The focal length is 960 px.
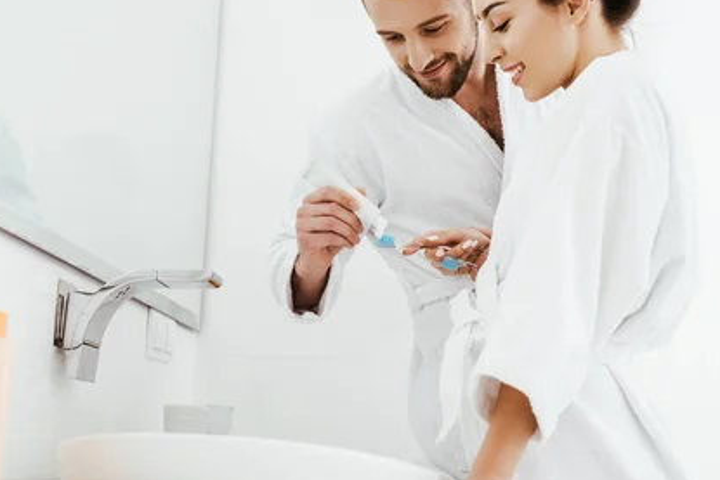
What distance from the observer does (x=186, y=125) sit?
1.89 m

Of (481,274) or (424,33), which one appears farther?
(424,33)

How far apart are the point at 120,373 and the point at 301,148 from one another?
702 mm

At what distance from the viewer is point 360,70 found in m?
2.01

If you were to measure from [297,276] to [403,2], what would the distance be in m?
0.59

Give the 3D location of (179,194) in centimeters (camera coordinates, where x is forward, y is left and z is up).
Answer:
(185, 35, 9)

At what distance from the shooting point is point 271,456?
34.4 inches

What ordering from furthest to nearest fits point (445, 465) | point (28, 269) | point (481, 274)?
1. point (445, 465)
2. point (481, 274)
3. point (28, 269)

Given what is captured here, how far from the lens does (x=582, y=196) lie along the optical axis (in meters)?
1.18

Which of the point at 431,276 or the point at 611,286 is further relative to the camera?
the point at 431,276

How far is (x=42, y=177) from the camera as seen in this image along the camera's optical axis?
1.19m

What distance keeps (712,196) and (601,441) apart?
0.90m

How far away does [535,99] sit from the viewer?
1668mm

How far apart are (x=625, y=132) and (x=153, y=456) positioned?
2.33 ft

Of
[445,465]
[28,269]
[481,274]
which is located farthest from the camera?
[445,465]

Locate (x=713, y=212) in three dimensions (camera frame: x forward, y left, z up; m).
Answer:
(1.98, -0.72, 0.06)

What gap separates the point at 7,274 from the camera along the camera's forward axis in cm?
104

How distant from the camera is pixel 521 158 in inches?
53.9

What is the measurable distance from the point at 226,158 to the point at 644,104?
3.33ft

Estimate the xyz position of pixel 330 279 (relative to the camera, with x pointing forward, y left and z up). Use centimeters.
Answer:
(192, 6, -8)

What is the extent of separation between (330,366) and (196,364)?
0.27m

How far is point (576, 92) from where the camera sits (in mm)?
1283

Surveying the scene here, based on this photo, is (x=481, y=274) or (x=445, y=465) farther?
(x=445, y=465)
